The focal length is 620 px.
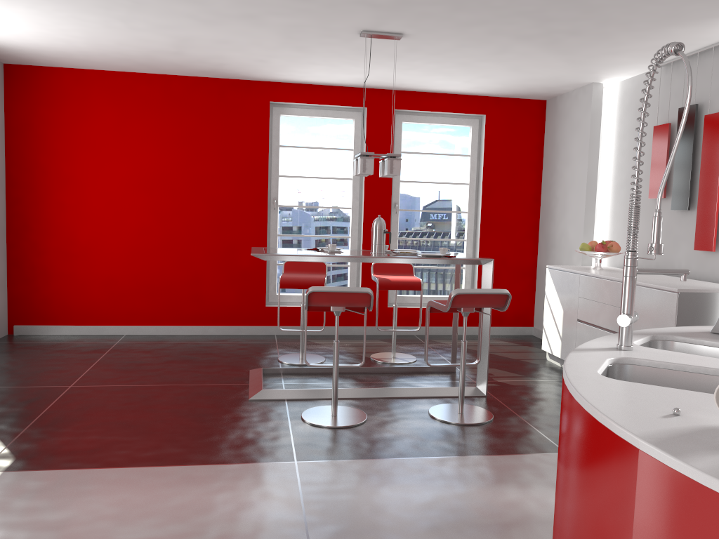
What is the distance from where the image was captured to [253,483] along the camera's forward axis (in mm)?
2935

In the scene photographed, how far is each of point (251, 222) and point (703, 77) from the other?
4.20 metres

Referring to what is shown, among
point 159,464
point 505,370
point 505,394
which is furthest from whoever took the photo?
point 505,370

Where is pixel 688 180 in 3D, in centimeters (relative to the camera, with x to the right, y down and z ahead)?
(252, -68, 477)

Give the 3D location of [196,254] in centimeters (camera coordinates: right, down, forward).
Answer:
(-166, -15, 634)

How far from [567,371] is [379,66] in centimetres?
440

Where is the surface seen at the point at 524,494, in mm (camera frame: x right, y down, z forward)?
(775, 1054, 2917)

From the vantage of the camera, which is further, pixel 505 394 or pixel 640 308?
pixel 505 394

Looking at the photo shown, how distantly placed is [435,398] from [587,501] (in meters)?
3.07

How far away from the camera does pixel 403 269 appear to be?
5.74 metres

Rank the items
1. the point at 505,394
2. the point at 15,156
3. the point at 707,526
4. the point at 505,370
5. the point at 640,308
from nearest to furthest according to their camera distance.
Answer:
the point at 707,526
the point at 640,308
the point at 505,394
the point at 505,370
the point at 15,156

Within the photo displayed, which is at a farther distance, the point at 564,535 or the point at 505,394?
the point at 505,394

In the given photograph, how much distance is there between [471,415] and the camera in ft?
13.2

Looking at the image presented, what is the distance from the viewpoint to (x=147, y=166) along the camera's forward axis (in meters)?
6.19

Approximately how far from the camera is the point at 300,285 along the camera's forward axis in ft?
17.1

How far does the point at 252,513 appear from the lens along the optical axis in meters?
2.65

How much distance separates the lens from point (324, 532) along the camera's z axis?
2511 millimetres

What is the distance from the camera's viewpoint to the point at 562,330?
539 cm

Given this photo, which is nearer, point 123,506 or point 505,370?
point 123,506

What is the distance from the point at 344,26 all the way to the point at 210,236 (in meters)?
2.78

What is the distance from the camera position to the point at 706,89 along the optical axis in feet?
15.3

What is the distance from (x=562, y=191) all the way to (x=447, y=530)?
4627mm

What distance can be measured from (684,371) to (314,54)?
4.19m
